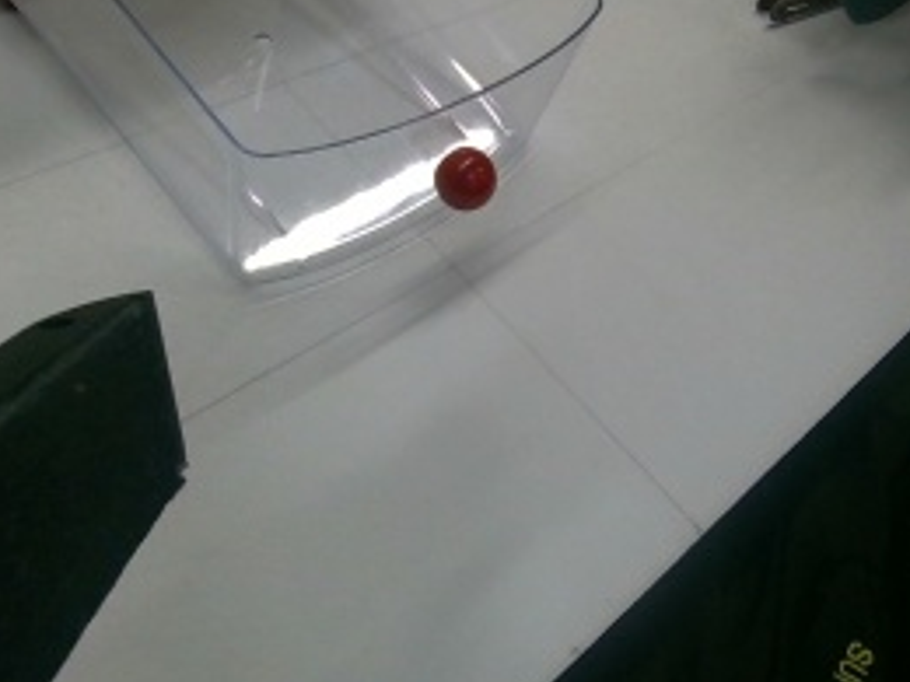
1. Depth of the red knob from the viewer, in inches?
about 8 in
